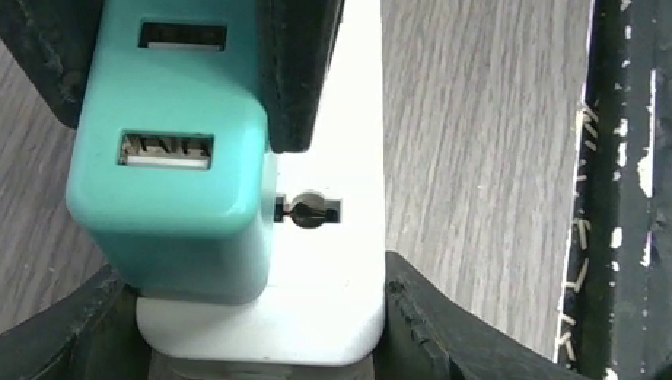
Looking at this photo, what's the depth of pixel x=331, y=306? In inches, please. 4.7
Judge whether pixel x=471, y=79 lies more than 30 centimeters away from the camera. no
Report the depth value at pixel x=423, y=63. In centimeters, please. 18.6
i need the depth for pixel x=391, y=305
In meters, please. 0.120
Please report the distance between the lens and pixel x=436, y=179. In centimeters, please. 17.3
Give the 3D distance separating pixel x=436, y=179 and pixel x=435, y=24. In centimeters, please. 5.0
